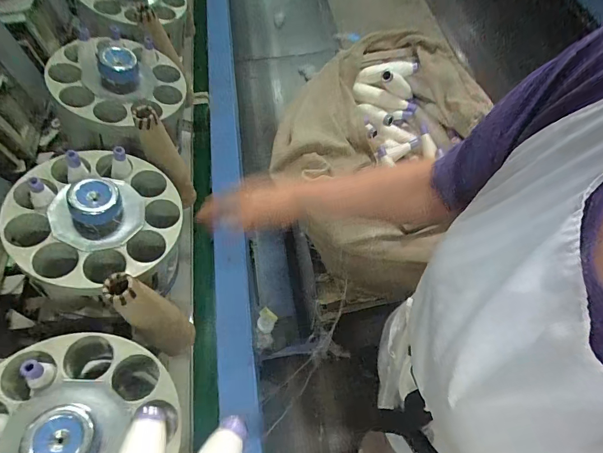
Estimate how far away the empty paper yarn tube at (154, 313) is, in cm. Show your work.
Edge pixels: (110, 275), (185, 350)
True span ≈ 16.9 cm
Apparent span = √((185 − 110)² + (350 − 275)²) = 106 px
Focal length ≈ 370 px
Distance = focal length × true span / apparent span = 370 × 16.9 / 106 = 59.0 cm
